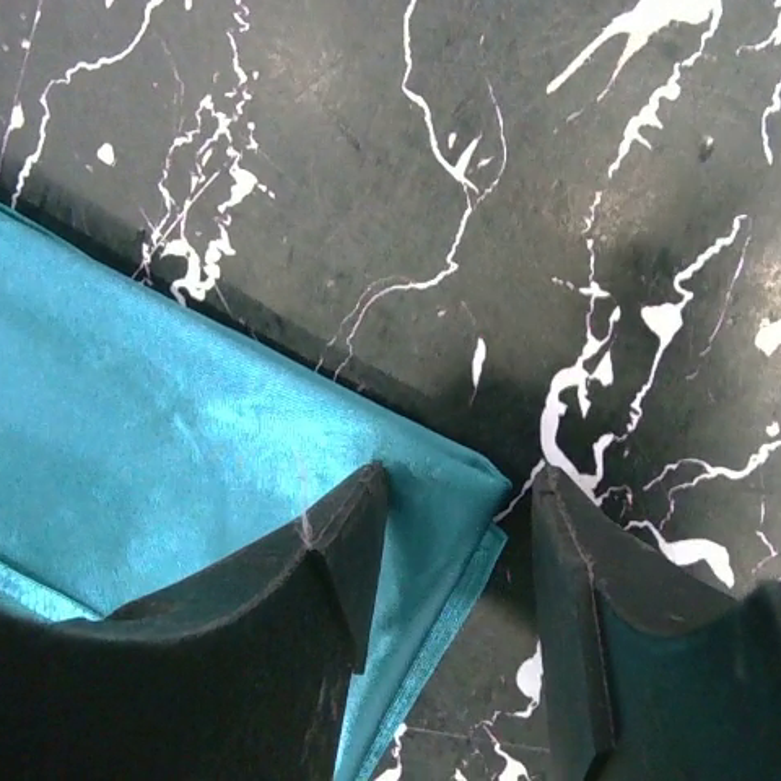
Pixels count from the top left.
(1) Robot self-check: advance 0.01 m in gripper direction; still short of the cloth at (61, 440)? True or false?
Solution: True.
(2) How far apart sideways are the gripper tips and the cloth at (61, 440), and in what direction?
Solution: Left: 0.103 m.
